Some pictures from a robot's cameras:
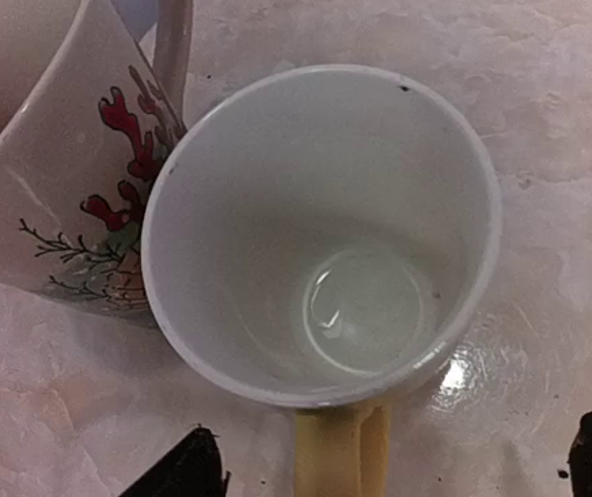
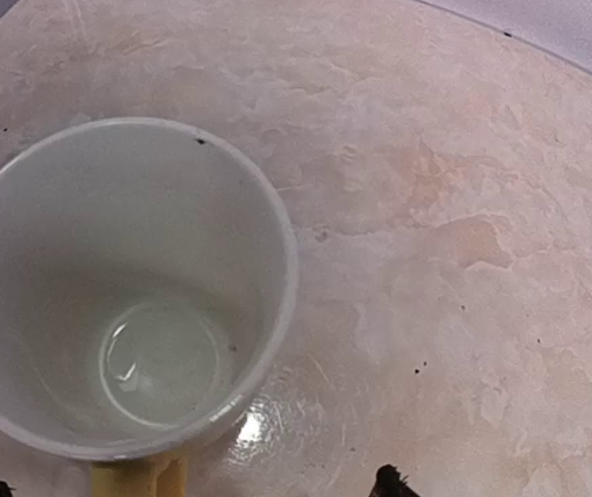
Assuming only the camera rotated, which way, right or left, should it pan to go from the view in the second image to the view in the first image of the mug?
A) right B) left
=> B)
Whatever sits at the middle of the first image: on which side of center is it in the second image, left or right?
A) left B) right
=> A)
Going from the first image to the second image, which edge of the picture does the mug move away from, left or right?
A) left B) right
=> B)
